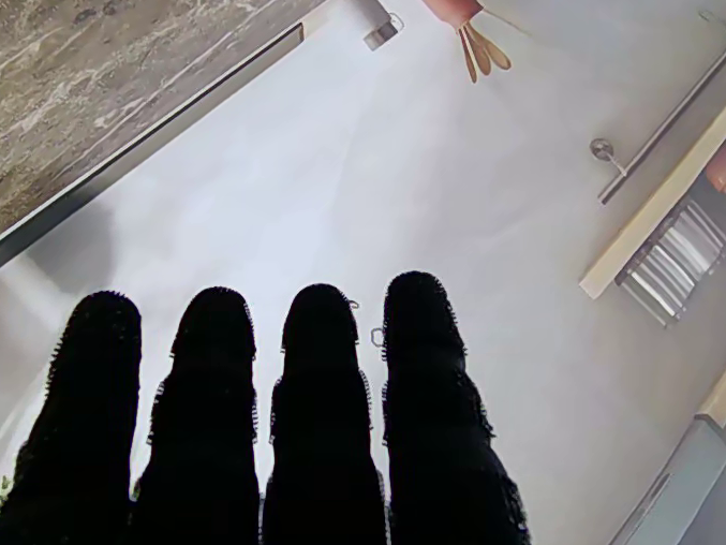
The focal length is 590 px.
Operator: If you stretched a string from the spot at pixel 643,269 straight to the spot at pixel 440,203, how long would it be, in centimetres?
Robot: 26.7 centimetres.
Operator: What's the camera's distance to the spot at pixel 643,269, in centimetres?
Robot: 72.5 centimetres.
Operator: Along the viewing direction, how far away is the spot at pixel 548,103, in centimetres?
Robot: 73.0 centimetres.
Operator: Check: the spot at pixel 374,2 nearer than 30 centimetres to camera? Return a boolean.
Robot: False
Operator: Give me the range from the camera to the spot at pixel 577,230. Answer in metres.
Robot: 0.709 metres.
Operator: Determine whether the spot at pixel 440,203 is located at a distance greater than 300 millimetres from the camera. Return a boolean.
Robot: True
